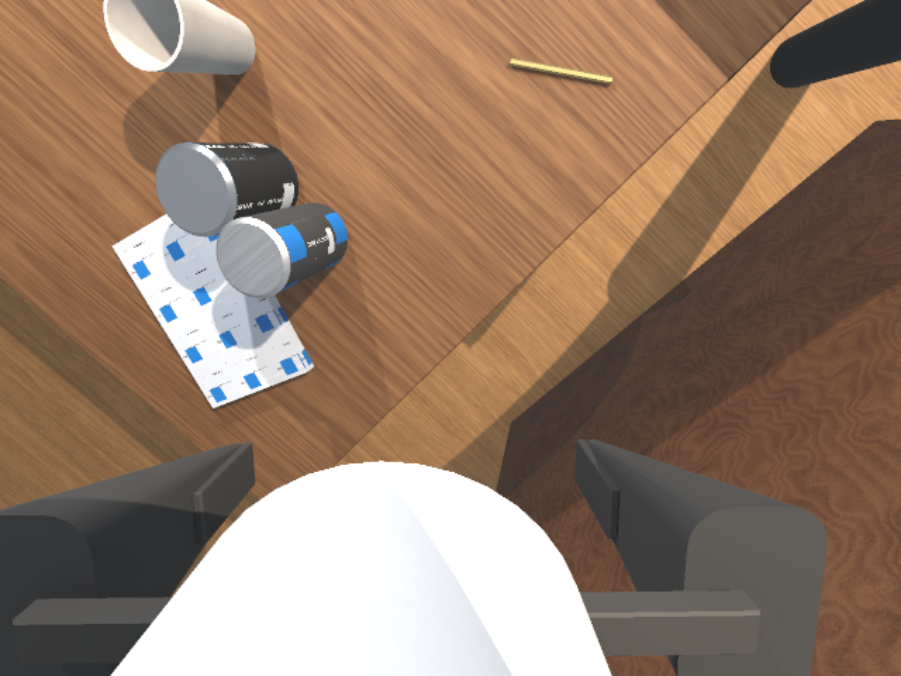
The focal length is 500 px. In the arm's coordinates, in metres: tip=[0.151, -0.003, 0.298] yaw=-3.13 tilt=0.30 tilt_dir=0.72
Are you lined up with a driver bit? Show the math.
Driver bit: pixel (562, 71)
Where the gripper would land: (520, 247)
Error right in the image ≈ 0.029 m
Error up in the image ≈ 0.147 m
Image right, in the arm's axes = (cos(yaw), sin(yaw)) = (cos(-3.13), sin(-3.13)) = (-1.000, -0.012)
Image up, in the arm's axes = (-sin(yaw), cos(yaw)) = (0.012, -1.000)
Move = error right × image right + error up × image up = 0.029 × (-1.000, -0.012) + 0.147 × (0.012, -1.000) = (-0.027, -0.147) m
New position = tip + move = (0.151, -0.003) + (-0.027, -0.147) = (0.124, -0.150) m
Length of the move = √((-0.027)² + (-0.147)²) = 0.149 m
Lined up (within 0.02 m)? 0.149 ≥ 0.02, so no
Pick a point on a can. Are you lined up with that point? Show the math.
Can: pixel (280, 248)
Where the gripper would land: (520, 247)
Error right in the image ≈ -0.176 m
Error up in the image ≈ 0.015 m
Image right, in the arm's axes = (cos(yaw), sin(yaw)) = (cos(-3.13), sin(-3.13)) = (-1.000, -0.012)
Image up, in the arm's axes = (-sin(yaw), cos(yaw)) = (0.012, -1.000)
Move = error right × image right + error up × image up = -0.176 × (-1.000, -0.012) + 0.015 × (0.012, -1.000) = (0.176, -0.013) m
New position = tip + move = (0.151, -0.003) + (0.176, -0.013) = (0.327, -0.016) m
Length of the move = √(0.176² + (-0.013)²) = 0.176 m
Lined up (within 0.02 m)? 0.176 ≥ 0.02, so no
